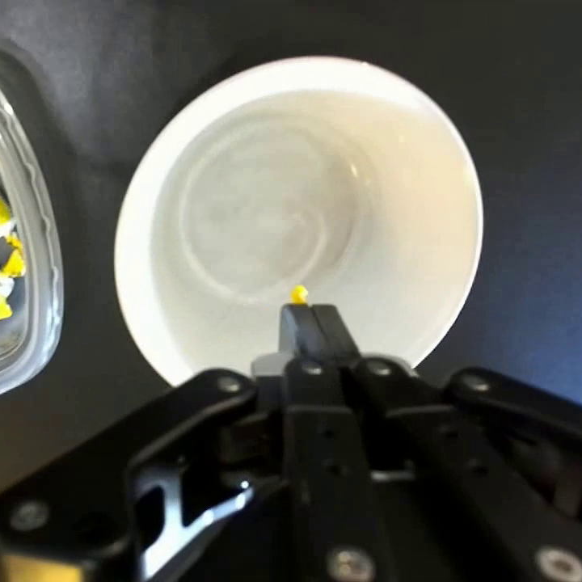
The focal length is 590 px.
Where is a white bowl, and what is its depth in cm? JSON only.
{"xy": [303, 184], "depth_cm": 31.2}
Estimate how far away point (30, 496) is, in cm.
8.9
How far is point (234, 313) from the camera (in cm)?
32.9
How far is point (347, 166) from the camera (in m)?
0.307
